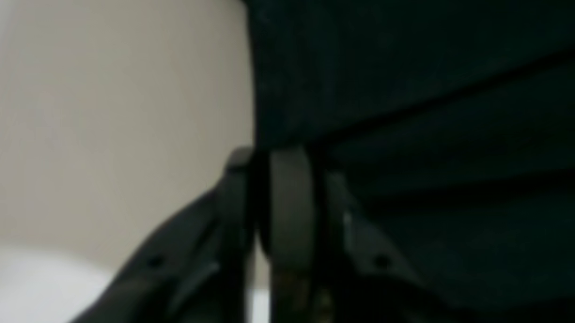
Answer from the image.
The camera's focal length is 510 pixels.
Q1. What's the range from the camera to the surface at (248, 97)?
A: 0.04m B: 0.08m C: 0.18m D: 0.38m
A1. C

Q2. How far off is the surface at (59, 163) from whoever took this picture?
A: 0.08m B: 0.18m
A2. B

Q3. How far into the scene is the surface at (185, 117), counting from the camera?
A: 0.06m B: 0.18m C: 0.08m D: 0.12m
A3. B

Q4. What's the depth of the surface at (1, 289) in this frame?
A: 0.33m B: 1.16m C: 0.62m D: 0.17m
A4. D

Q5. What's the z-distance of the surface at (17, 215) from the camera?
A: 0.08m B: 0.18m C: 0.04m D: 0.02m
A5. B

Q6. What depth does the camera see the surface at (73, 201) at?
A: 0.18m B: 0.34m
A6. A

